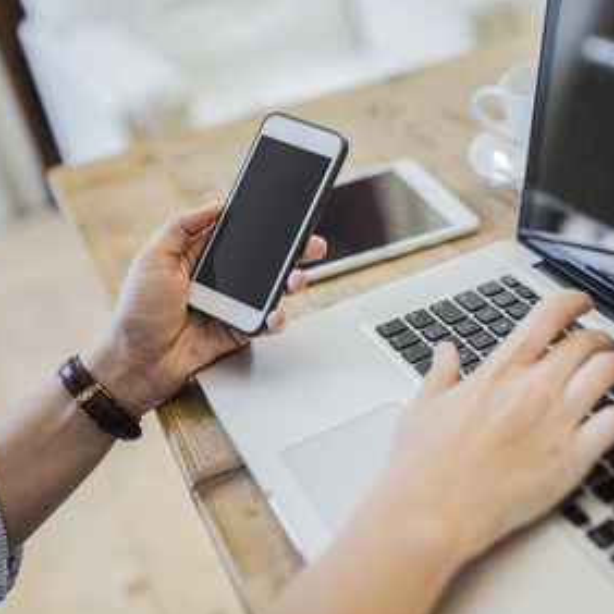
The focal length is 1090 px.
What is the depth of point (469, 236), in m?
0.83
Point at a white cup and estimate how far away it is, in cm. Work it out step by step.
Position in the image: (510, 103)
Edges: (497, 136), (523, 64)
Span in pixels = sqrt((523 - 497)^2 + (136 - 64)^2) = 77 px
Actual span ≈ 5.9 cm
Depth = focal length * actual span / span in pixels = 1090 * 5.9 / 77 = 83.5 cm
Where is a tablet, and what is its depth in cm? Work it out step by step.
Position in the image: (386, 216)
Edges: (303, 264), (453, 194)
Span in pixels = sqrt((453 - 303)^2 + (264 - 194)^2) = 166 px
Actual span ≈ 12.7 cm
Depth = focal length * actual span / span in pixels = 1090 * 12.7 / 166 = 83.4 cm
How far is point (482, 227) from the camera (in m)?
0.84
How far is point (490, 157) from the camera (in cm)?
89.3
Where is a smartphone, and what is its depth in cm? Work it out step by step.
Position in the image: (266, 220)
Edges: (220, 318), (312, 125)
Span in pixels = sqrt((312 - 220)^2 + (318 - 125)^2) = 214 px
Actual span ≈ 13.7 cm
Depth = focal length * actual span / span in pixels = 1090 * 13.7 / 214 = 69.8 cm
